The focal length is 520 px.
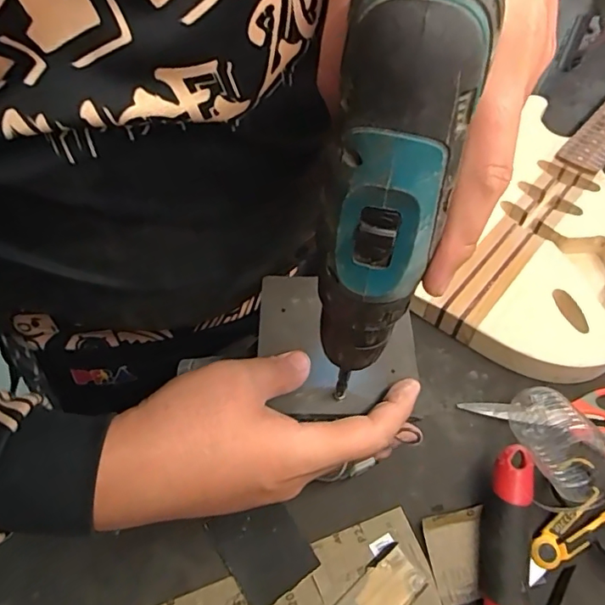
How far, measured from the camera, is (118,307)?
332 millimetres

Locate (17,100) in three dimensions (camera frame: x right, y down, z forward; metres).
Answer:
(-0.103, -0.073, 0.195)

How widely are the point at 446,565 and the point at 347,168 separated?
360 mm

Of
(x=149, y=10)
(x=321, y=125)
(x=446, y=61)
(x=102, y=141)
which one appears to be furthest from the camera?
(x=321, y=125)

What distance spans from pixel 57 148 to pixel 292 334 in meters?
0.192

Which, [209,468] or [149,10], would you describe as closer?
[149,10]

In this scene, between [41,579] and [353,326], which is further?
[41,579]

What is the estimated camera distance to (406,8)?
141 mm

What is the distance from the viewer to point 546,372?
502mm

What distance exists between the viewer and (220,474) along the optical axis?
0.253m

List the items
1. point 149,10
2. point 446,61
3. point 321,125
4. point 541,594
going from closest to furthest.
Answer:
point 446,61 → point 149,10 → point 321,125 → point 541,594

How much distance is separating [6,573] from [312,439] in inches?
11.64

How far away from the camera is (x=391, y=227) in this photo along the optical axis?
0.184 m

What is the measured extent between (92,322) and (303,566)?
0.248m

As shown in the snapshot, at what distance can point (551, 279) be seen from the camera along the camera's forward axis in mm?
560

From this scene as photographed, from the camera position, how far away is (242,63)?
19.8 centimetres

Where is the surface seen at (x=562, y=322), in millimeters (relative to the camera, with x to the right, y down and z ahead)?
(269, 20, 524)

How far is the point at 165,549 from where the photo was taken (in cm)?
41.0

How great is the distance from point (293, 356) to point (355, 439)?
2.83 inches

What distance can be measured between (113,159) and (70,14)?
0.189 feet

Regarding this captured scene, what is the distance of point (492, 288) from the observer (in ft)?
1.806

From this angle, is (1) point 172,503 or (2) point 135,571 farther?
(2) point 135,571

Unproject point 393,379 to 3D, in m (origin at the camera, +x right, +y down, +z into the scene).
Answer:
(0.059, 0.051, 0.333)
